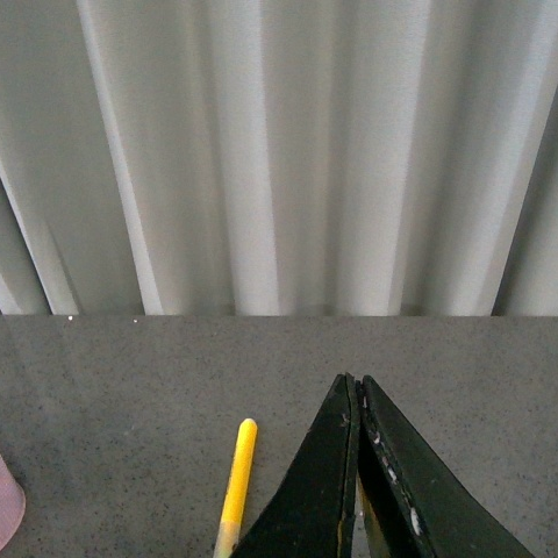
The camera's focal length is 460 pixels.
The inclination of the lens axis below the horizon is 30 degrees.
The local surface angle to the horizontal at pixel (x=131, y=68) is 85 degrees.
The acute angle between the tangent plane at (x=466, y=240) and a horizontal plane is 88 degrees.
